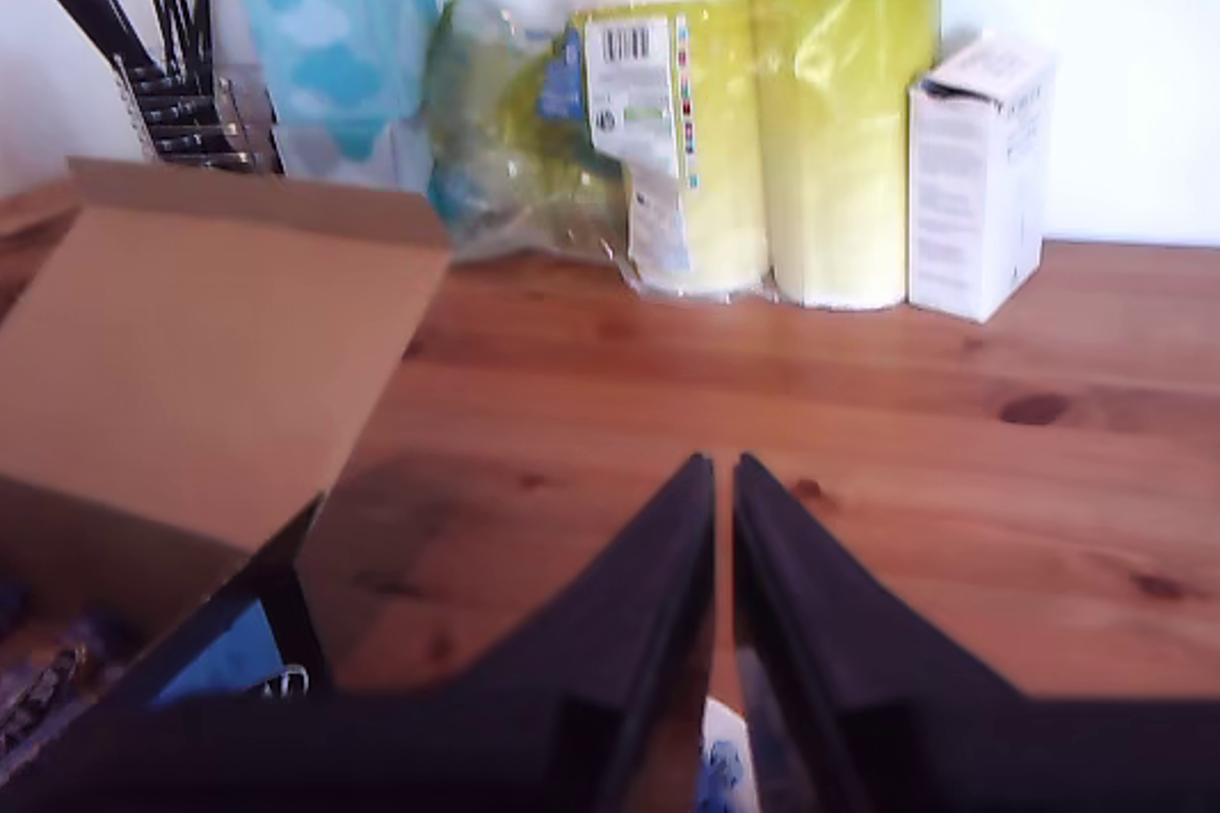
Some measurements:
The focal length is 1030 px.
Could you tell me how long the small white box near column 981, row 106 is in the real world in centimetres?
17.7 centimetres

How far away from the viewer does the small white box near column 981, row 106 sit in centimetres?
59.5 centimetres

